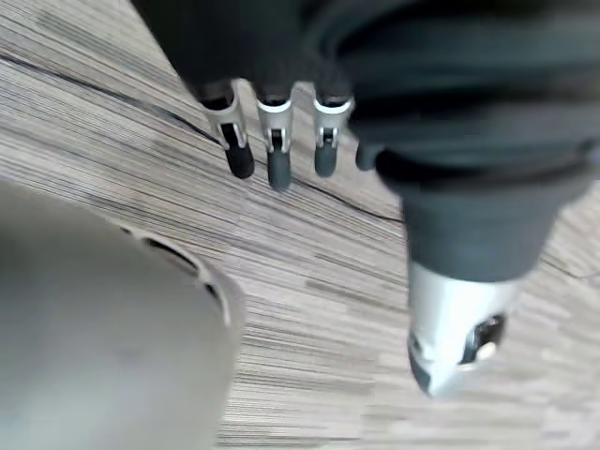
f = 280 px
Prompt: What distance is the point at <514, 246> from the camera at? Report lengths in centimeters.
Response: The point at <514, 246> sits about 8.6 centimeters away.

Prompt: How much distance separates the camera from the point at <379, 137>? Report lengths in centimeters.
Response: 6.5 centimeters, roughly.

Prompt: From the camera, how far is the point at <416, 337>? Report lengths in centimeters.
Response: Its depth is about 19.3 centimeters.

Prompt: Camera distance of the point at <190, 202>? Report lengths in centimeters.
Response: It's roughly 52.2 centimeters from the lens.

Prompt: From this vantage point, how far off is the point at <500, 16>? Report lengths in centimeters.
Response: Its depth is about 6.9 centimeters.

